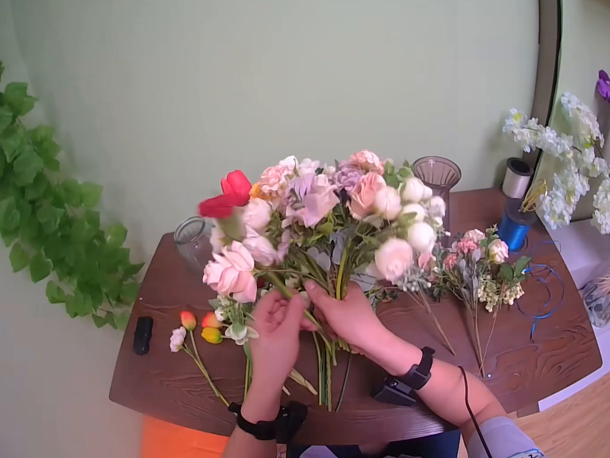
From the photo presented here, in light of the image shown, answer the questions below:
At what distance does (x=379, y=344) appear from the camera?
0.326 meters

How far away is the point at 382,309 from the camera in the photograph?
0.543 m

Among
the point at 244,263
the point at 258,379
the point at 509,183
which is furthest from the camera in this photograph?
the point at 509,183

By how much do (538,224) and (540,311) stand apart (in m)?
0.261

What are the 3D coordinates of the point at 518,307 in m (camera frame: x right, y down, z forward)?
(0.442, 0.168, 0.430)

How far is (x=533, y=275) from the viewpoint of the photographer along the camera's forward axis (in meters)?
0.460

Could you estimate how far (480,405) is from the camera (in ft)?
0.881

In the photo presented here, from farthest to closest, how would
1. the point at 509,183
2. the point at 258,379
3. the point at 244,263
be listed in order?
the point at 509,183
the point at 258,379
the point at 244,263

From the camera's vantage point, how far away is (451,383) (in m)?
0.298

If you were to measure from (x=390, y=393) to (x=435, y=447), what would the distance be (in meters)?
0.326

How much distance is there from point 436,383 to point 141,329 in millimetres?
681

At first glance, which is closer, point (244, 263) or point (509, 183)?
point (244, 263)

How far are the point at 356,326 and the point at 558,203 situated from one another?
0.586 m

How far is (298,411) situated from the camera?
338mm

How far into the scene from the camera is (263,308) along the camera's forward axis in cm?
35.3

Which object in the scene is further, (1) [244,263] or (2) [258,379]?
(2) [258,379]

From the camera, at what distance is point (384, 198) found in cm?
24.4

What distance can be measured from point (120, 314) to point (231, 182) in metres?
0.722

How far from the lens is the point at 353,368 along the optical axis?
448mm

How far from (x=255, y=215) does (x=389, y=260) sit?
139mm

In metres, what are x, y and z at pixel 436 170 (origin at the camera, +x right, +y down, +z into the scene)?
(0.265, -0.119, 0.503)

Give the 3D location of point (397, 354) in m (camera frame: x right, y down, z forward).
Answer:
(0.120, 0.167, 0.323)
